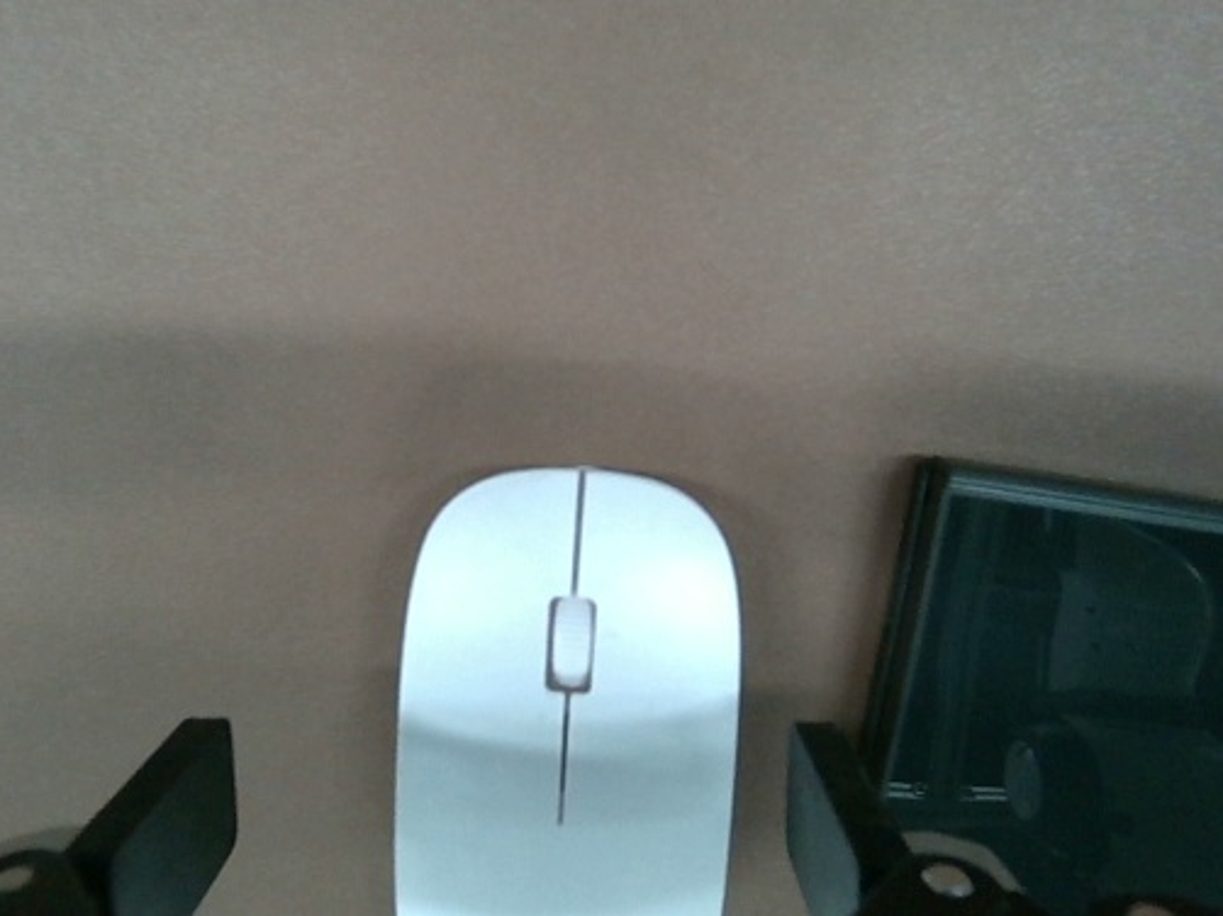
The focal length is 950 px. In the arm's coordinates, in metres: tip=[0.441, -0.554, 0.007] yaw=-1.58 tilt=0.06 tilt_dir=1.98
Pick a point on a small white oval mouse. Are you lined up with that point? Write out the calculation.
Small white oval mouse: at (568, 729)
Where the gripper would land: (511, 776)
Error right in the image: about 0.011 m
Error up in the image: about 0.013 m
Image right, in the arm's axes = (cos(yaw), sin(yaw)) = (cos(-1.58), sin(-1.58)) = (-0.009, -1.000)
Image up, in the arm's axes = (-sin(yaw), cos(yaw)) = (1.000, -0.009)
Move = error right * image right + error up * image up = 0.011 * (-0.009, -1.000) + 0.013 * (1.000, -0.009) = (0.013, -0.011) m
Goal = tip + move = (0.441, -0.554) + (0.013, -0.011) = (0.454, -0.565) m
Length of the move = sqrt(0.013^2 + (-0.011)^2) = 0.017 m
Lined up (within 0.02 m)? 0.017 < 0.02, so yes
